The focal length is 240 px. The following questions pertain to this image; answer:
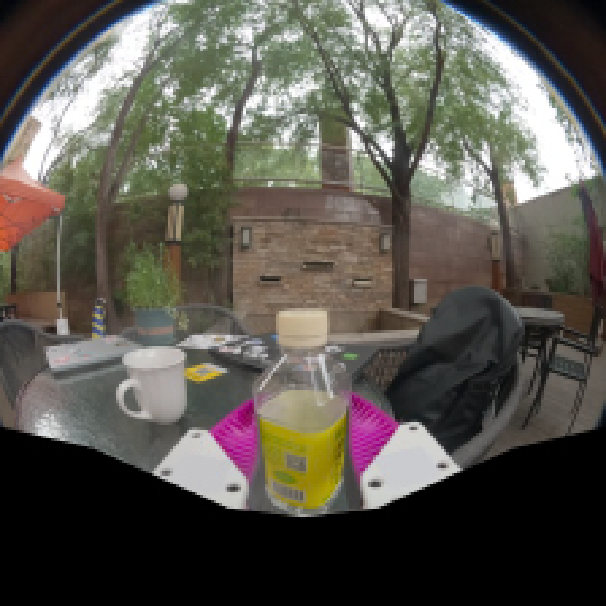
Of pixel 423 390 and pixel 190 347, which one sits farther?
pixel 190 347

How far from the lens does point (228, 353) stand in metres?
0.538

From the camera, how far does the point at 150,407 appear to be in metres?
0.234

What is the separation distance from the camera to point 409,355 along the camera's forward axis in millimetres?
519

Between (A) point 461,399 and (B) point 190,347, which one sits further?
(B) point 190,347

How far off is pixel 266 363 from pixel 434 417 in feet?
1.177

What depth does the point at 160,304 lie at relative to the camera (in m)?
0.601

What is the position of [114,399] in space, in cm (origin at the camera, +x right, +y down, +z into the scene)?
(-33.5, 17.2, 28.3)

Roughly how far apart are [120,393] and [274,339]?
47.4 cm

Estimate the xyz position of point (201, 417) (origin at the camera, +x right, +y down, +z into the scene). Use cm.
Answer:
(-15.2, 17.2, 29.5)

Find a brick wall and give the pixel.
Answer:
(312, 266)

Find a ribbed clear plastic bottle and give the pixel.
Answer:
(301, 428)

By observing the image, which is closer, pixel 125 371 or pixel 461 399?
pixel 461 399

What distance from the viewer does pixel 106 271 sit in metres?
2.415

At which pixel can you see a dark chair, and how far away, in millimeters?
(455,366), 391 millimeters

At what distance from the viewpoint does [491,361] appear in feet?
1.040

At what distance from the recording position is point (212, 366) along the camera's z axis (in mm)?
500

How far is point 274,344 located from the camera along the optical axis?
60.8 centimetres

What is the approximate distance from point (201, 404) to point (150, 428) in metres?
0.106

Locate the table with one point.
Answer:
[96, 412]

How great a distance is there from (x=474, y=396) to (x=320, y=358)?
0.361m
